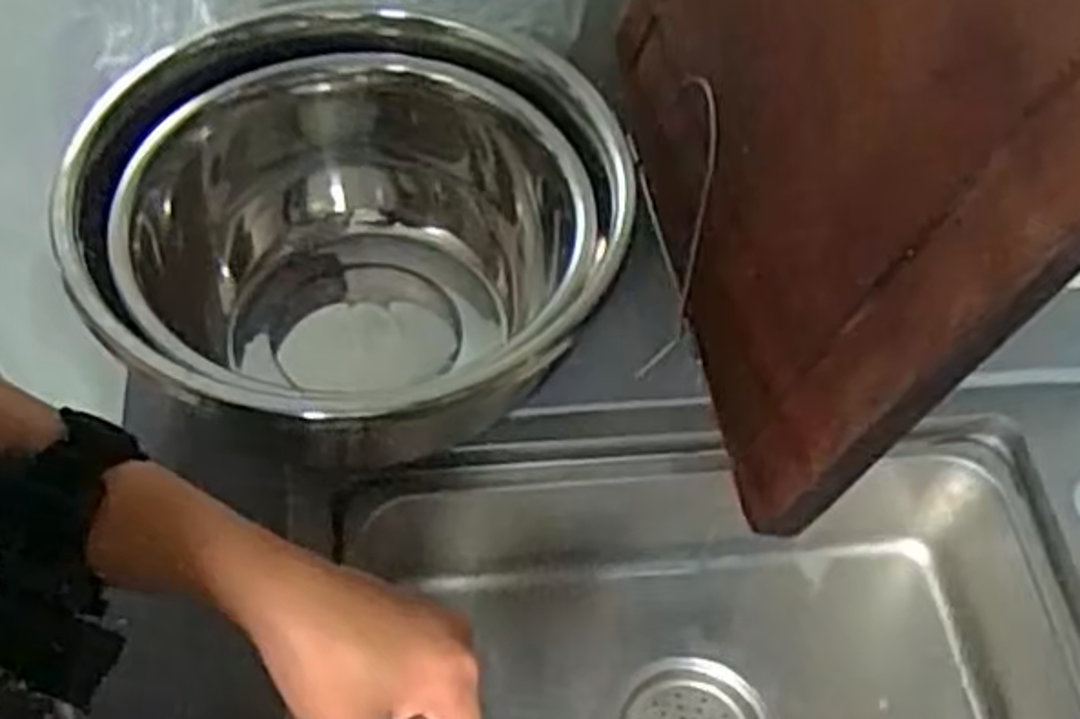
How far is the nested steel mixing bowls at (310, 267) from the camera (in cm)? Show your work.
Opposite edges: (50, 237), (633, 237)
True size ≈ 29.8 cm
Apparent size = 633 − 50 = 583 px
Focal length ≈ 1140 px
Depth = focal length × true size / apparent size = 1140 × 29.8 / 583 = 58.3 cm
